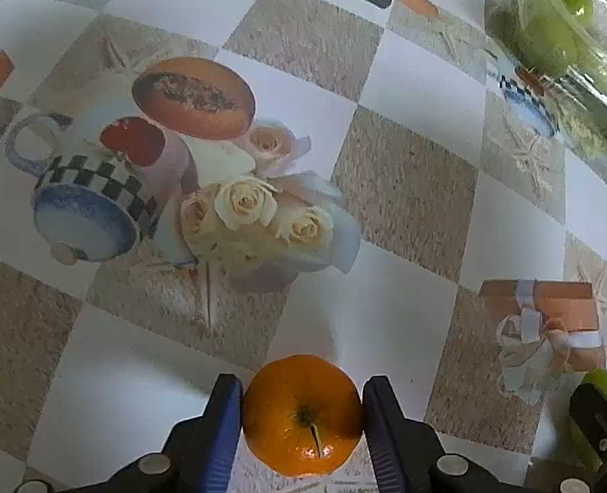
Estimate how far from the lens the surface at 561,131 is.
22.5 centimeters.

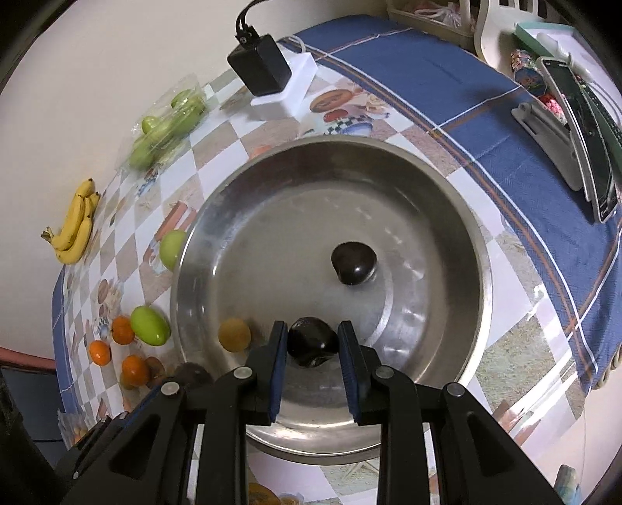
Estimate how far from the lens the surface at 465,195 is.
15.0 centimeters.

